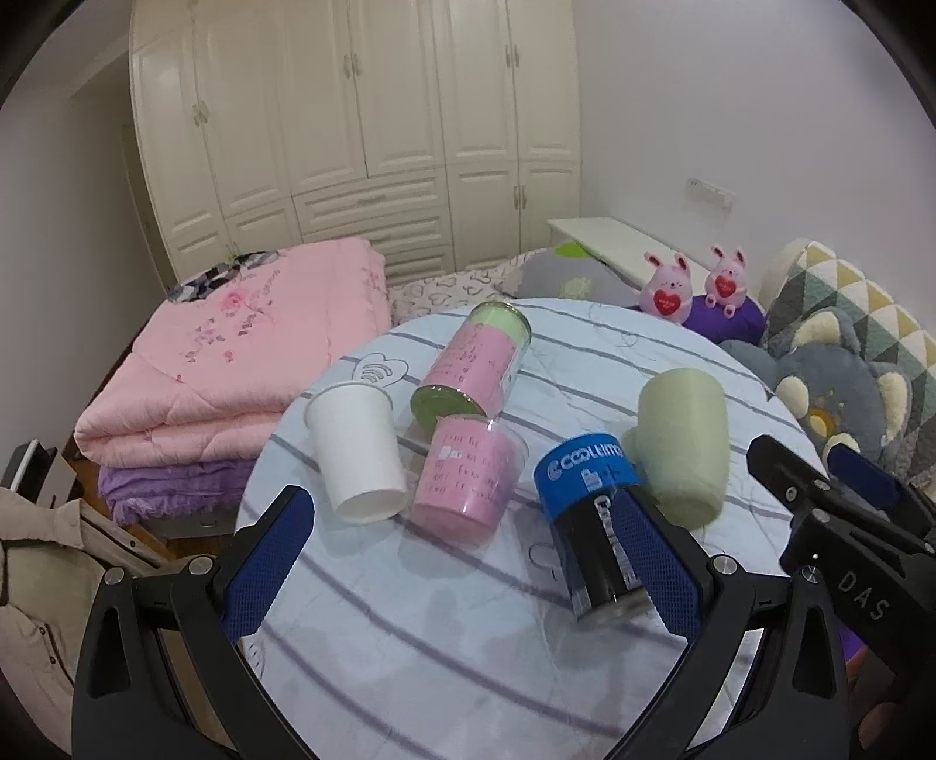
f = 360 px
Seen from in front of a backlit sign showing this photo, does the white paper cup at (357, 456) appear to the left or right of the pale green cup at (682, 445)? Answer in JSON.
Answer:
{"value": "left"}
Suppose the small pink cup at (468, 480) is moved to where the pale green cup at (682, 445) now sits. Which way does it go in the image, right or left? Answer in JSON.
Answer:
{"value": "right"}
